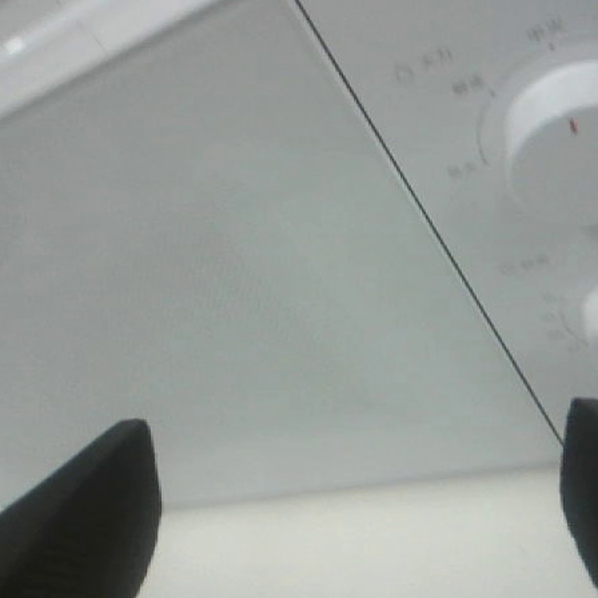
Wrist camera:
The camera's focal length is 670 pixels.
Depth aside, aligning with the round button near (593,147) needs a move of 56 millimetres to the right and 47 millimetres up.
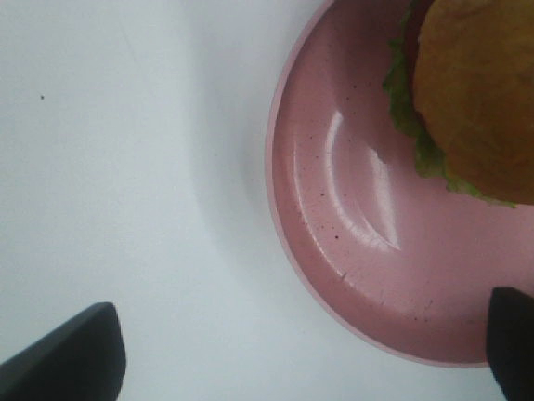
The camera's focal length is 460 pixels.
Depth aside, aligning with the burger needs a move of 62 millimetres to the right and 56 millimetres up.
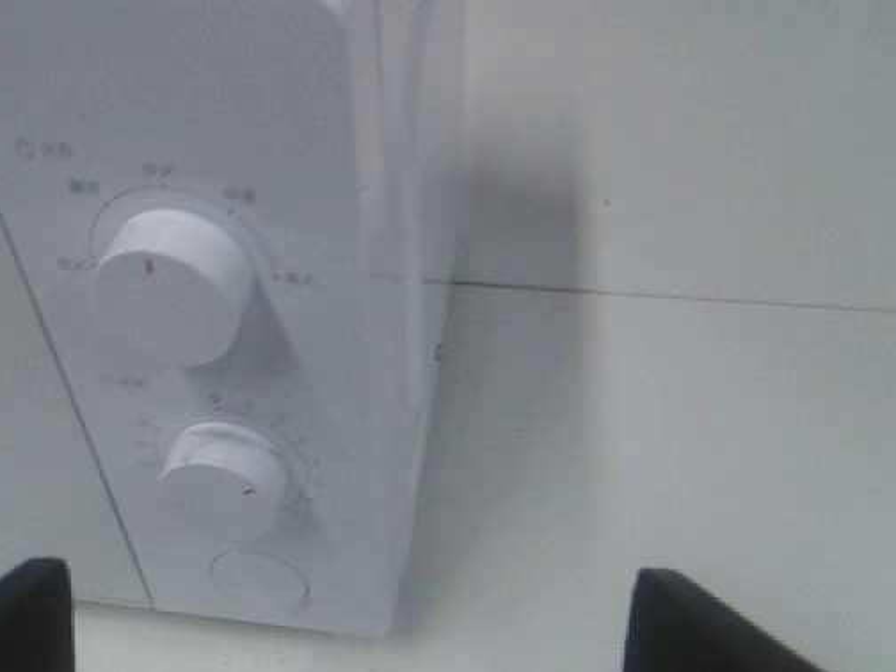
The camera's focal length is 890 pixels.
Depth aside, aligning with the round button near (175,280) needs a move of 40 millimetres to the left and 23 millimetres up.
